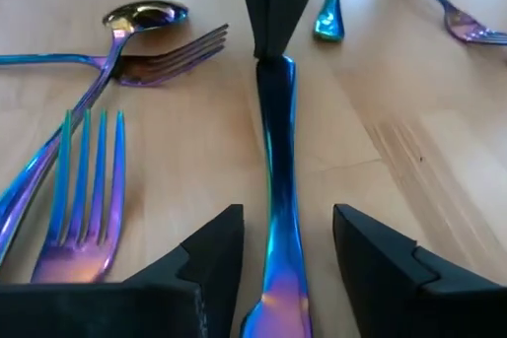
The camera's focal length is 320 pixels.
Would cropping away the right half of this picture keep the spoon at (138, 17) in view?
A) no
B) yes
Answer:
B
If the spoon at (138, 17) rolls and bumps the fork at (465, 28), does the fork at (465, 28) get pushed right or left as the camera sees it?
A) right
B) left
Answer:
A
